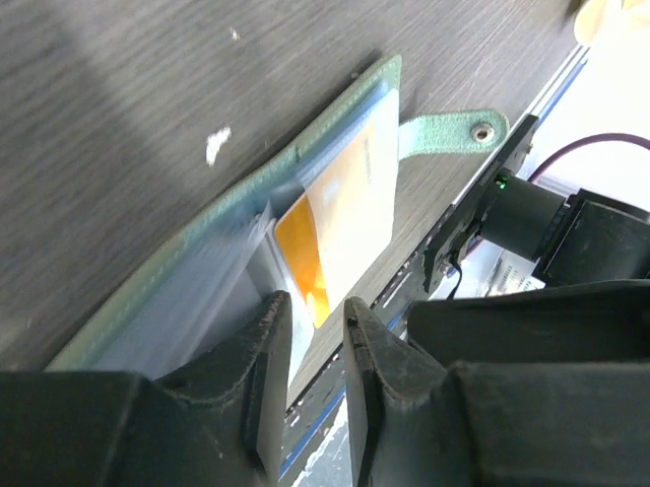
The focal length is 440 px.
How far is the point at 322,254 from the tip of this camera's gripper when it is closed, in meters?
0.028

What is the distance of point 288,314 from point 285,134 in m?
0.055

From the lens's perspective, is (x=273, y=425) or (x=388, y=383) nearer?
(x=388, y=383)

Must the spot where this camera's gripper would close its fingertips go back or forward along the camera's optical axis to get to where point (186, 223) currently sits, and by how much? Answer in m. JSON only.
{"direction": "back", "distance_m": 0.031}

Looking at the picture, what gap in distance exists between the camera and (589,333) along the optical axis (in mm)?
133

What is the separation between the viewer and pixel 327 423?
341mm

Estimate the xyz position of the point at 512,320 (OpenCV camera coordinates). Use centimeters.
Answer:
(6.1, 2.5, 14.3)

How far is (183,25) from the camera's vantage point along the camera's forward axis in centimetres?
9.0

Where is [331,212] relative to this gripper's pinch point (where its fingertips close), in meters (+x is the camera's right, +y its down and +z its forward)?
(0.006, -0.030, 0.016)

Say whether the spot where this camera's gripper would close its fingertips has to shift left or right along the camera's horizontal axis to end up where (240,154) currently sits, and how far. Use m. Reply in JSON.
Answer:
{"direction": "left", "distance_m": 0.020}

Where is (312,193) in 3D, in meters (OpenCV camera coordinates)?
(-0.004, -0.017, 0.147)

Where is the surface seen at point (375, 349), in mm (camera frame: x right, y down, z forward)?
(10, 22, 89)

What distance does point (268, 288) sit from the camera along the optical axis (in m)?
0.152

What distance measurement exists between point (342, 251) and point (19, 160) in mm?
128

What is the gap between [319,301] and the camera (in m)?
0.190

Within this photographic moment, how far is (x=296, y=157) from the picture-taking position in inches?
5.42

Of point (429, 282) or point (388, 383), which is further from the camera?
point (429, 282)

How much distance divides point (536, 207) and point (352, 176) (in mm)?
258

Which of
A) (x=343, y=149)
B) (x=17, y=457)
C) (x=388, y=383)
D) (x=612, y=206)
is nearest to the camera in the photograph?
(x=17, y=457)

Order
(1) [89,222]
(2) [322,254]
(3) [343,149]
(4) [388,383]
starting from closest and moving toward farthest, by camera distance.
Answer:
1. (4) [388,383]
2. (1) [89,222]
3. (3) [343,149]
4. (2) [322,254]

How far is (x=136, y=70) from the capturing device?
8.7 centimetres

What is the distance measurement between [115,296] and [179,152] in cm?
3.9

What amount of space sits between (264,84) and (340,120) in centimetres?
3.6

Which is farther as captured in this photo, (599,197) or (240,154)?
(599,197)

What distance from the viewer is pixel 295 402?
0.269 metres

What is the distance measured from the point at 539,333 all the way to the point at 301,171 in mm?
91

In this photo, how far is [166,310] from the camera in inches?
4.73
